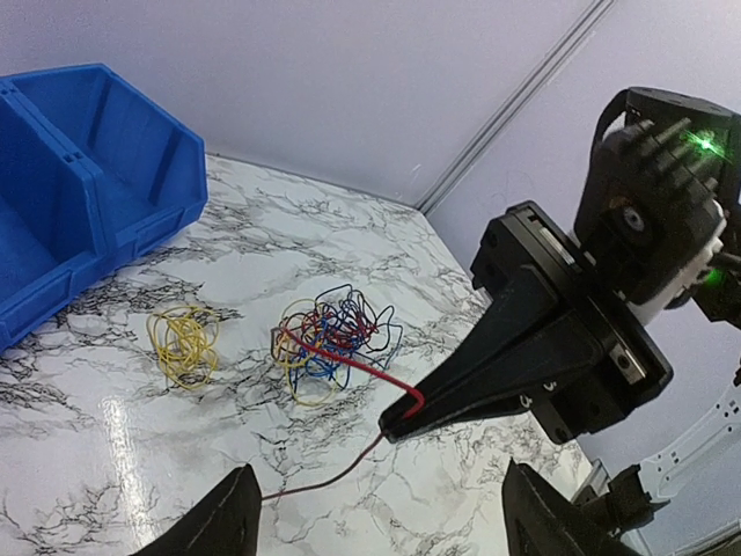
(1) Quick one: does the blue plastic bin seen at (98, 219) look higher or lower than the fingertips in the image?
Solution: Higher
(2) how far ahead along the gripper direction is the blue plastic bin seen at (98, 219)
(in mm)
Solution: 193 mm
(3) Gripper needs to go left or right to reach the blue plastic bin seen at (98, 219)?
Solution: Left
